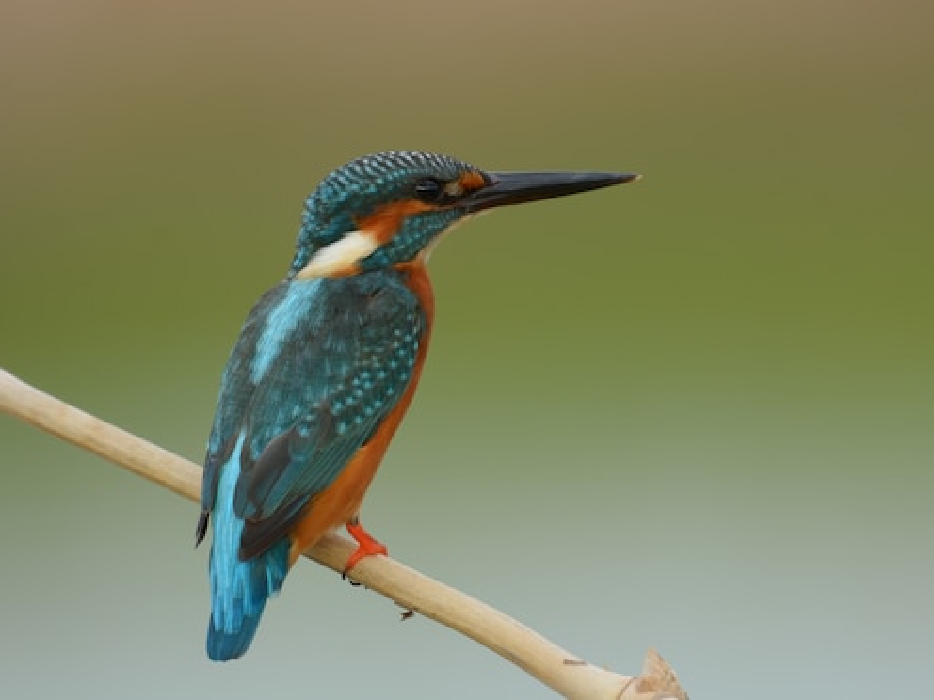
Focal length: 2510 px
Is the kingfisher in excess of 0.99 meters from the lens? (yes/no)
no
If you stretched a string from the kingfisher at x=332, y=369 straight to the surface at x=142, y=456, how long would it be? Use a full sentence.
The direct distance between the kingfisher at x=332, y=369 and the surface at x=142, y=456 works out to 0.065 meters.
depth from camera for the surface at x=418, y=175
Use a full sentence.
Looking through the camera, the surface at x=418, y=175 is about 0.560 meters away.
